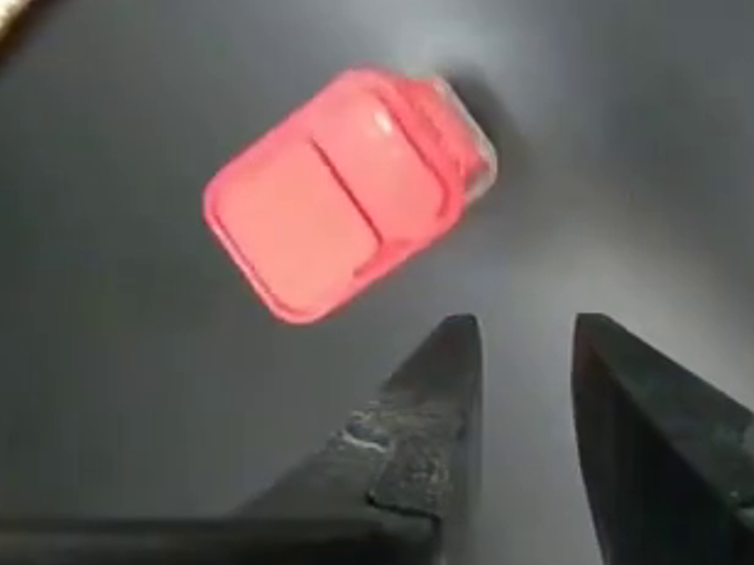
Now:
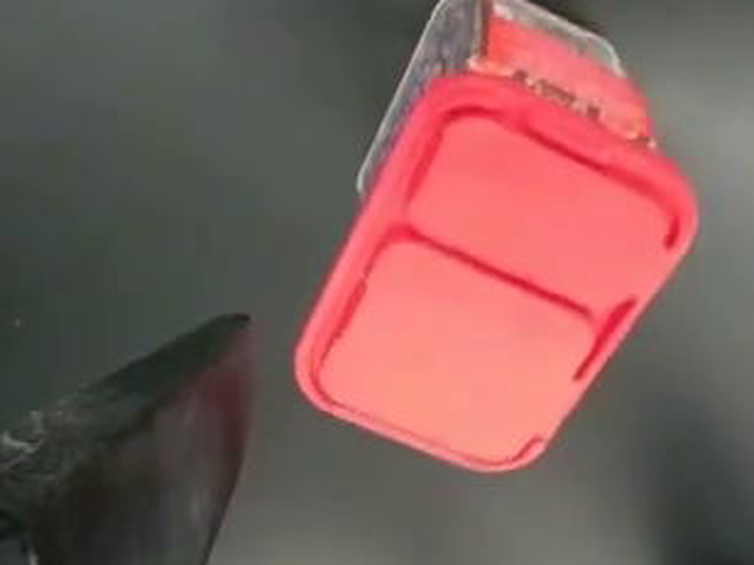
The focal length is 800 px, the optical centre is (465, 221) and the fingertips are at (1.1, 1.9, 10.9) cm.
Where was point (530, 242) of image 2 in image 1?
[369, 177]
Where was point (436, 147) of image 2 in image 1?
[350, 102]
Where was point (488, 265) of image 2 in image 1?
[341, 179]
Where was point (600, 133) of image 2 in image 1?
[433, 143]
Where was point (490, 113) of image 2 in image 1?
[385, 101]
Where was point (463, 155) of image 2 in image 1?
[360, 113]
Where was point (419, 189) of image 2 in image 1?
[328, 118]
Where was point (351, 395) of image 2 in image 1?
[228, 217]
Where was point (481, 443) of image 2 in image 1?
[280, 286]
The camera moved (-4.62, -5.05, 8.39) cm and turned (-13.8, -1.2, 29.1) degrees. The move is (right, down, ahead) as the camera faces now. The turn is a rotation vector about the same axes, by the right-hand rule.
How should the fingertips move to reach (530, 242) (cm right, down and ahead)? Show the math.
Same point in image 1: (369, 177)
Lens distortion: small
With the camera's turn undone = (369, 177) rotated by (13.8, 1.2, -29.1) degrees = (324, 37)
Shift in x = 324 − 530 = -206 px
Pixels from centre = 324 − 465 = -141 px
Depth = (focal length × move right − pixels from centre × move ahead) ÷ shift = (800 × (-4.62) − (-141) × 8.39) ÷ (-206) = (-3696 − (-1182.99)) ÷ (-206) = -2513.01 ÷ (-206) = 12.2 cm
Right of the camera = (x − centre x) × depth ÷ focal length = (530 − 465) × 12.2 ÷ 800 = 1.0 cm
Down from the camera = (y − centre y) × depth ÷ focal length = (242 − 221) × 12.2 ÷ 800 = 0.3 cm
From the fingertips = (right, down, depth) − fingertips = (1.0, 0.3, 12.2) − (1.1, 1.9, 10.9) = (-0.1, -1.6, 1.3) cm
Between the fingers? no
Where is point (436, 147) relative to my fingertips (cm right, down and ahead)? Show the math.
Same point in image 1: (350, 102)
Lens distortion: small
With the camera's turn undone = (350, 102) rotated by (13.8, 1.2, -29.1) degrees = (265, -24)
Shift in x = 265 − 436 = -171 px
Pixels from centre = 265 − 465 = -200 px
Depth = (focal length × move right − pixels from centre × move ahead) ÷ shift = (800 × (-4.62) − (-200) × 8.39) ÷ (-171) = (-3696 − (-1678)) ÷ (-171) = -2018 ÷ (-171) = 11.8 cm
Right of the camera = (x − centre x) × depth ÷ focal length = (436 − 465) × 11.8 ÷ 800 = -0.4 cm
Down from the camera = (y − centre y) × depth ÷ focal length = (147 − 221) × 11.8 ÷ 800 = -1.1 cm
From the fingertips = (right, down, depth) − fingertips = (-0.4, -1.1, 11.8) − (1.1, 1.9, 10.9) = (-1.5, -3.0, 0.9) cm
Between the fingers? no
